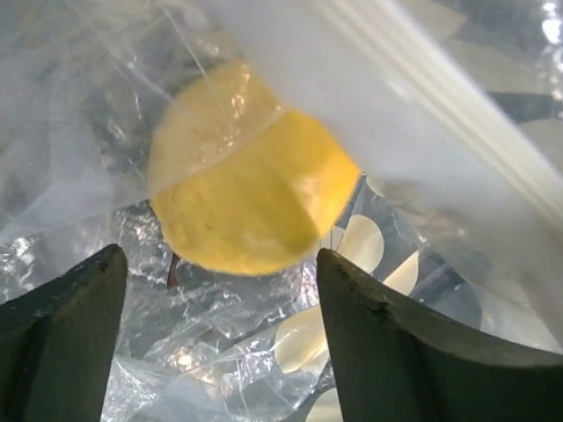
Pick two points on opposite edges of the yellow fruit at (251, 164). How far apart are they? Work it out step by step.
True size ≈ 6.5 cm
Edges: (179, 254), (295, 111)
Apparent size = sqrt((295 - 179)^2 + (254 - 111)^2) = 184 px
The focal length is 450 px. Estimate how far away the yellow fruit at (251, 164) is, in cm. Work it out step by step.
Distance = focal length * true size / apparent size = 450 * 6.5 / 184 = 15.9 cm
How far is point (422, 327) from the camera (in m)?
0.083
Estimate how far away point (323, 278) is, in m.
0.139
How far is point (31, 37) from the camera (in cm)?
16.2
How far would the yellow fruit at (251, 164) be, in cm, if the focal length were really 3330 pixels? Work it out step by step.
Distance = focal length * true size / apparent size = 3330 * 6.5 / 184 = 117.6 cm
